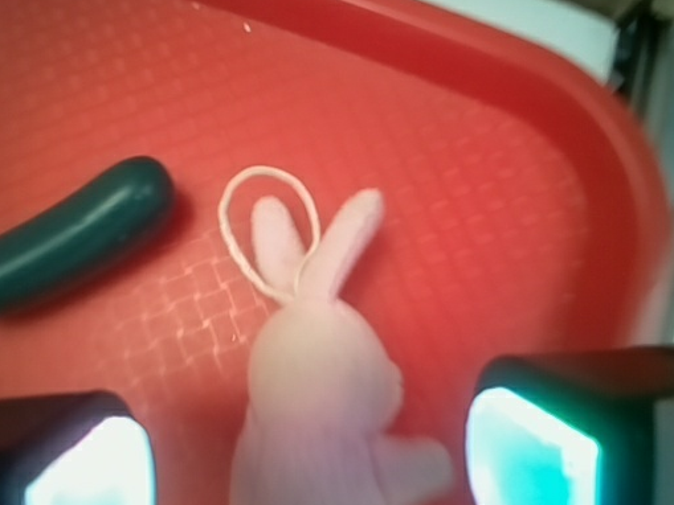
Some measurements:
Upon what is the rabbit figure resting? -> The rabbit figure is resting on a red tray.
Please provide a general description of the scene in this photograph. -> The photograph shows a close view of a red surface with a woven texture and a raised, rounded rim. A pale rabbit figure with a loop of cord at its ears and a smooth, dark green elongated object rest on it. Two gripper fingers with bright, glowing areas are visible at the lower corners.
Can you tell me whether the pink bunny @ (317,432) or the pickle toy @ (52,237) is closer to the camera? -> the pink bunny
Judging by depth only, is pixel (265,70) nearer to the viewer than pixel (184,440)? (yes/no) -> no
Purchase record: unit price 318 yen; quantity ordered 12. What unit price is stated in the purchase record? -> 318 yen
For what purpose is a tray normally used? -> A tray is normally used for holding or carrying items such as food and dishes.
